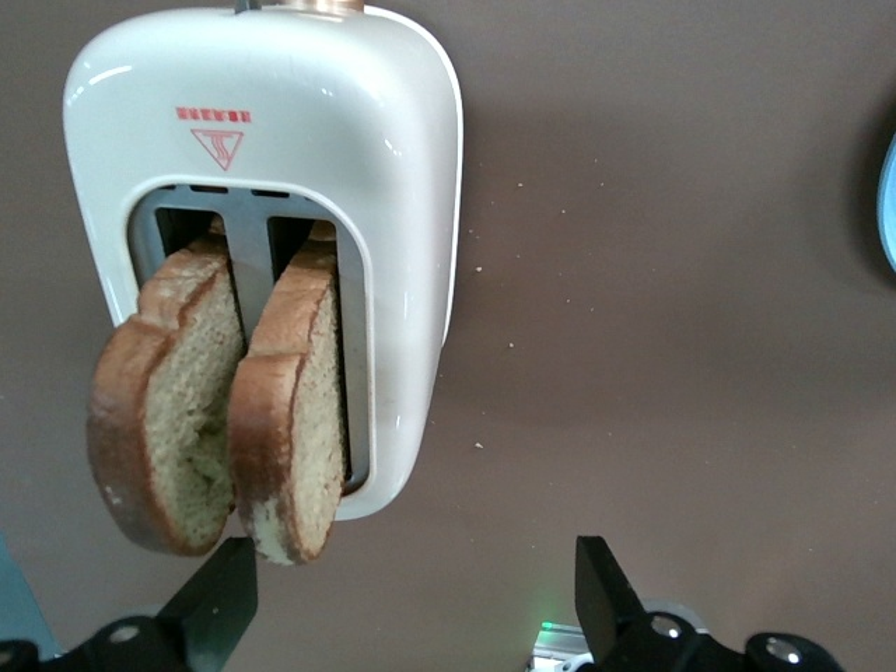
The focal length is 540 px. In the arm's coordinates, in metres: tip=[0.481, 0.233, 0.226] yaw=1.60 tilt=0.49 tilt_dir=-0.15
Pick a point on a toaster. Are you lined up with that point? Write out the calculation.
Toaster: at (279, 128)
Going straight down, the gripper lands at: (467, 244)
Error right in the picture ≈ -0.049 m
Error up in the picture ≈ 0.106 m
Picture right, in the arm's axes = (cos(yaw), sin(yaw)) = (cos(1.60), sin(1.60)) = (-0.029, 1.000)
Picture up, in the arm's axes = (-sin(yaw), cos(yaw)) = (-1.000, -0.029)
Move = error right × picture right + error up × picture up = -0.049 × (-0.029, 1.000) + 0.106 × (-1.000, -0.029) = (-0.105, -0.052) m
New position = tip + move = (0.481, 0.233) + (-0.105, -0.052) = (0.376, 0.181) m
Distance to move = √((-0.105)² + (-0.052)²) = 0.117 m
Lined up (within 0.02 m)? 0.117 ≥ 0.02, so no
